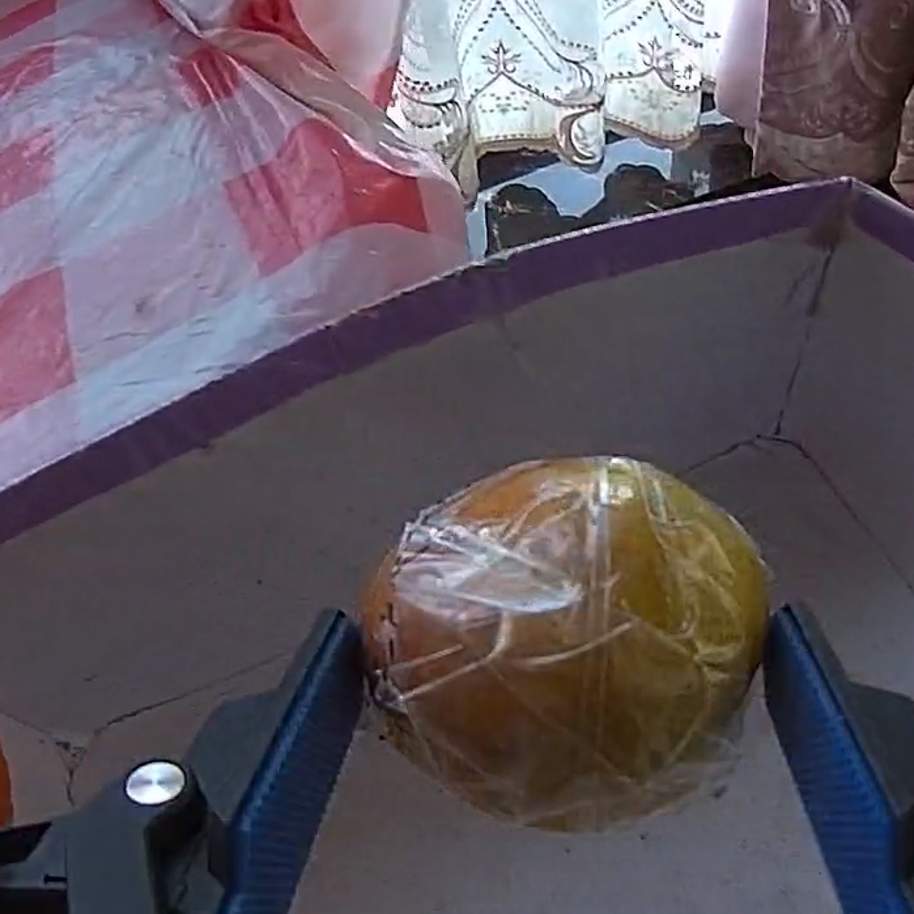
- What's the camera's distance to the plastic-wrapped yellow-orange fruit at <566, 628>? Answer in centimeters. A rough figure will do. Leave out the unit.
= 10
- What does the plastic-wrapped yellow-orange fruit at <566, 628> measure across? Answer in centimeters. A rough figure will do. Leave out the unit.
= 5
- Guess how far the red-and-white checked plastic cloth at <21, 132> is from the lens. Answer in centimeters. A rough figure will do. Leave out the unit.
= 26
